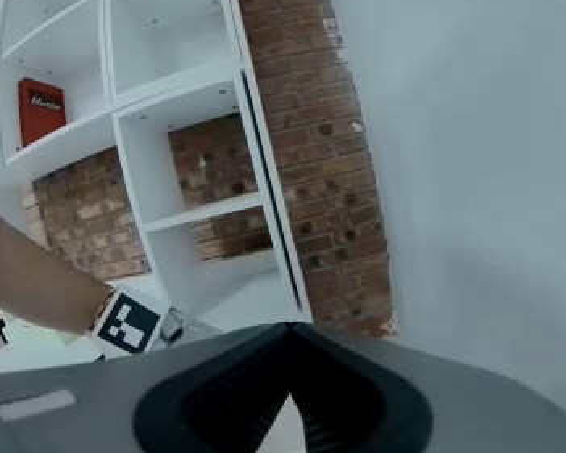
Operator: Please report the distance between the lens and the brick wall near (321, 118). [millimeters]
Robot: Approximately 705mm.
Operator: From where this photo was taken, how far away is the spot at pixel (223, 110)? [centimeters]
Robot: It's 57.8cm away.
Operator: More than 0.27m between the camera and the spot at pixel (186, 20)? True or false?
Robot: true
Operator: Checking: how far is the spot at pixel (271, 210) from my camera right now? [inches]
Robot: Somewhere near 17.7in.
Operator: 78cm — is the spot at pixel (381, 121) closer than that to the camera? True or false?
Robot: true
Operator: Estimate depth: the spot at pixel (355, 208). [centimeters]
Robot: About 77.1cm.
